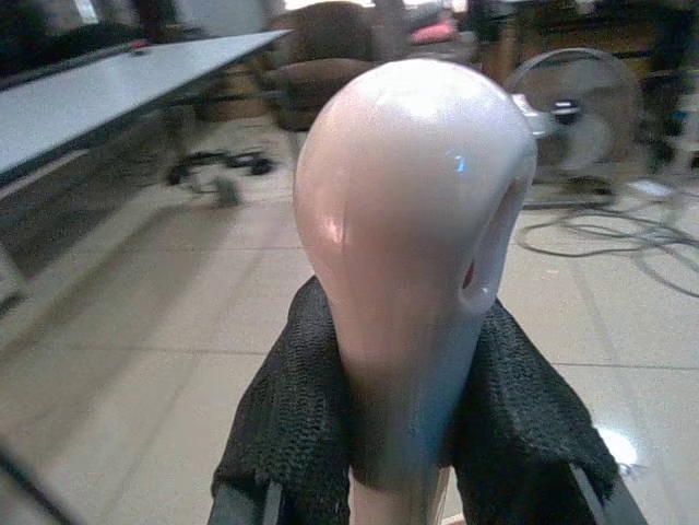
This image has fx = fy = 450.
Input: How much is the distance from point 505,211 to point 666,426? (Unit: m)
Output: Around 1.009 metres.
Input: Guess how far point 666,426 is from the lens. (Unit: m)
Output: Around 0.836 metres.
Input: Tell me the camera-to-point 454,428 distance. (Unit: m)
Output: Around 0.072 metres.
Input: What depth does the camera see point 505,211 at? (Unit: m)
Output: Around 0.063 metres.
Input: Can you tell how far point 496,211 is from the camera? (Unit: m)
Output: Around 0.061 metres.
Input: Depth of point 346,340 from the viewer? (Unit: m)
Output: Around 0.063 metres.
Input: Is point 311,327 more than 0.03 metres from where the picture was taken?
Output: Yes.
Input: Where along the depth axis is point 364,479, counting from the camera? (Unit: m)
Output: Around 0.077 metres.
